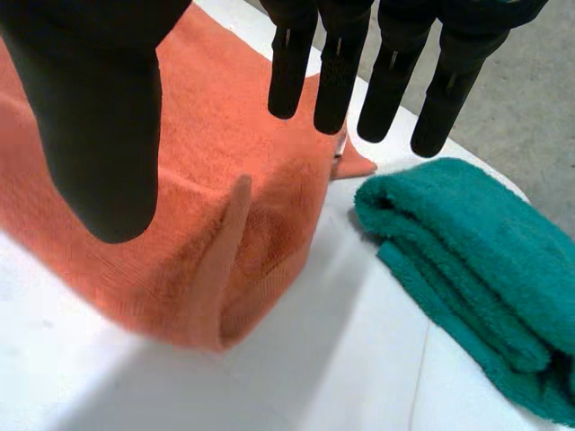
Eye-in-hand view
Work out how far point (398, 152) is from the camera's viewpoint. Point (398, 152) appears at a camera distance of 40.5cm.
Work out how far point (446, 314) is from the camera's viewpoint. Point (446, 314) appears at a camera distance of 23.3cm.
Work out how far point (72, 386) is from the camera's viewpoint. Point (72, 386) appears at a camera distance of 13.3cm.
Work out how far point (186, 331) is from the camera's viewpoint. Point (186, 331) appears at a camera distance of 16.0cm.
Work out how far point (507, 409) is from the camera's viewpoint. Point (507, 409) appears at a camera distance of 21.0cm.
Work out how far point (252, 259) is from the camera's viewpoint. Point (252, 259) appears at a camera distance of 20.5cm.
